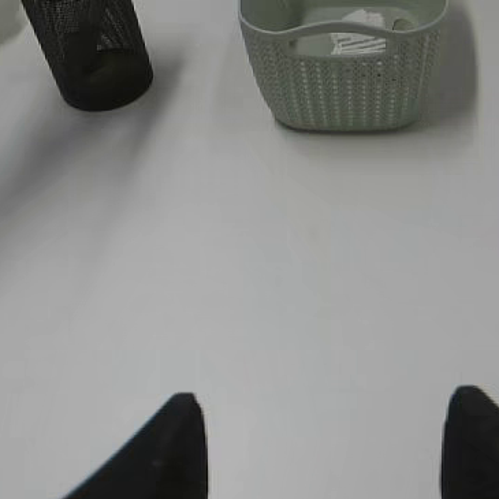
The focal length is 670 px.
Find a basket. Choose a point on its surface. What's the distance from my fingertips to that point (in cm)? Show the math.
Where the fingertips would meet: at (327, 443), depth ≈ 12.1 cm
Basket: at (332, 74), depth ≈ 46.9 cm
Ahead = object depth - fingertip depth = 46.9 - 12.1 = 34.8 cm
Right of the fingertips ≈ 0.1 cm
Down from the fingertips ≈ -18.5 cm
Straight-line distance = √(ahead² + right² + down²) = √(34.8² + 0.1² + (-18.5)²) = 39.4 cm
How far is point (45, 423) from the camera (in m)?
0.38
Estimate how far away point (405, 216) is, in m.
0.47
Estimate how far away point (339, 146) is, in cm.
51.3
